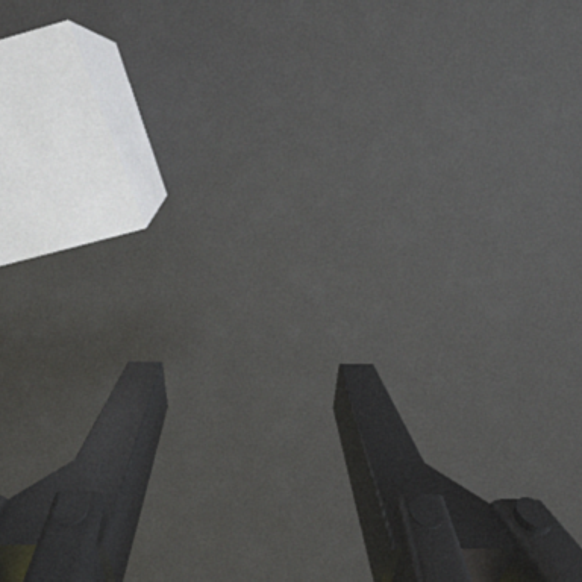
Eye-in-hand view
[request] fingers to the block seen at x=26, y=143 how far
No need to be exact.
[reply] 7 centimeters
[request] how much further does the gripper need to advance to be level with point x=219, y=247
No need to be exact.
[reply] 4 centimeters
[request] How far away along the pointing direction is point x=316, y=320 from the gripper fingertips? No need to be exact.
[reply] 4 centimeters
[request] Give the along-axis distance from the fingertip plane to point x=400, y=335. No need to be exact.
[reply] 4 centimeters
